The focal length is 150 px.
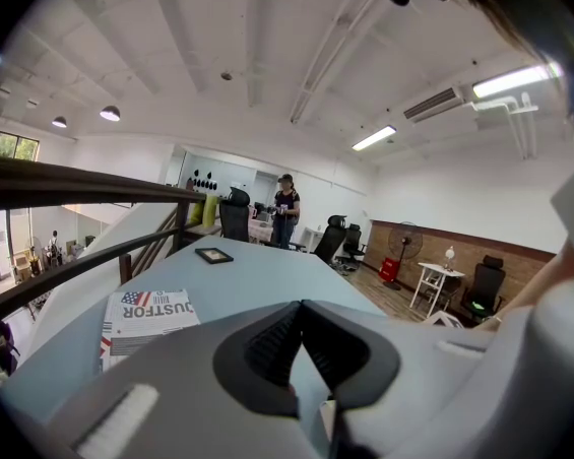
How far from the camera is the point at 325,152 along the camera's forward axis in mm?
3745

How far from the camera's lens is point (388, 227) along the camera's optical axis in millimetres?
3550

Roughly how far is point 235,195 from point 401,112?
3.072 m

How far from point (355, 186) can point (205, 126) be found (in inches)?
167.06

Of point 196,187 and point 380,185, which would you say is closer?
point 380,185

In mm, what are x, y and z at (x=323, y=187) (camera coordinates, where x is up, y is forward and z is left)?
(1129, 3916, -971)

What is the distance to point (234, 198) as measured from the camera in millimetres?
1327

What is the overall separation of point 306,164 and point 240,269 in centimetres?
365.8

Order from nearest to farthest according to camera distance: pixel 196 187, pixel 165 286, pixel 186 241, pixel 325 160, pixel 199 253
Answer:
pixel 165 286, pixel 199 253, pixel 186 241, pixel 325 160, pixel 196 187

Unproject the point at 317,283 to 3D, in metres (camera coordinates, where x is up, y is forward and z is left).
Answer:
(-0.235, 0.629, -0.130)

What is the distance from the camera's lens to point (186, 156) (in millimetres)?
4174

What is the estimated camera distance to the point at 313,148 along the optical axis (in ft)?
12.028

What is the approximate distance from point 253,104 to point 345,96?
219.8 cm

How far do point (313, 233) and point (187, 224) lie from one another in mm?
3031

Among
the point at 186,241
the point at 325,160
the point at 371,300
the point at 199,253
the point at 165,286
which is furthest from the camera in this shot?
the point at 325,160

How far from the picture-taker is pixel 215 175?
15.367 feet

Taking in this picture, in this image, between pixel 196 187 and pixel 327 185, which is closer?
pixel 327 185

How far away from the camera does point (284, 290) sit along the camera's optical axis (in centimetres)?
51.0

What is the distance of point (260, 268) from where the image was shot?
2.162 ft

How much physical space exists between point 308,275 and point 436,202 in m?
3.401

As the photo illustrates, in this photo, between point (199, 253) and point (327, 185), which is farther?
point (327, 185)

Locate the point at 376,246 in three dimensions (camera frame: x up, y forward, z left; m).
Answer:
(-0.475, 3.856, -2.483)

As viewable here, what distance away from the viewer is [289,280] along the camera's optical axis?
60.5 centimetres
